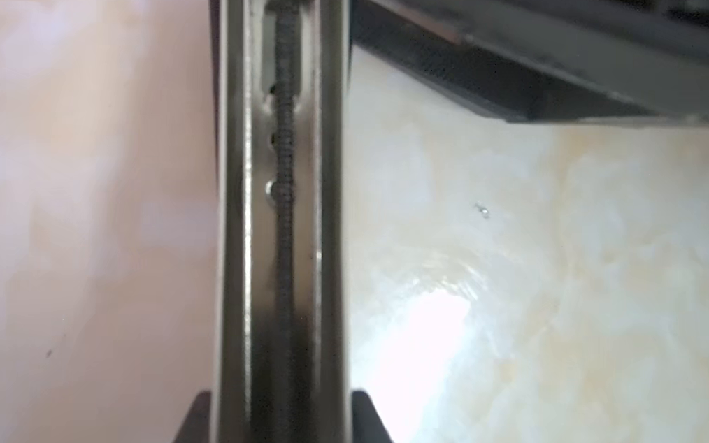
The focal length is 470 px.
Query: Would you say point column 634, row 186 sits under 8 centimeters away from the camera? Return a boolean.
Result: false
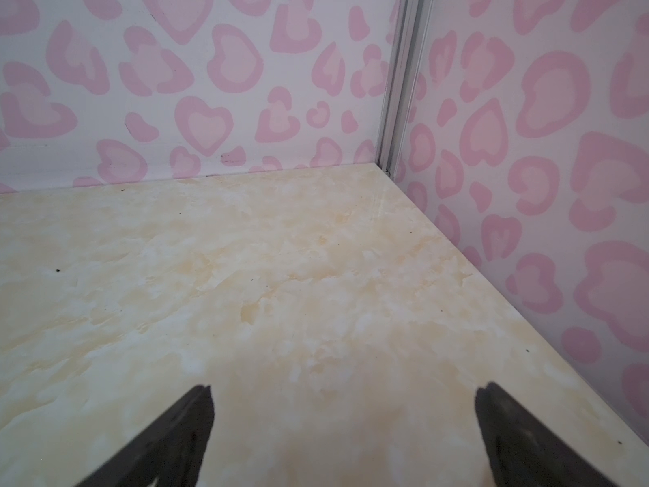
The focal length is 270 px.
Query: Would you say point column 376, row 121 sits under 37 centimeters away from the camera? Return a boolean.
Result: false
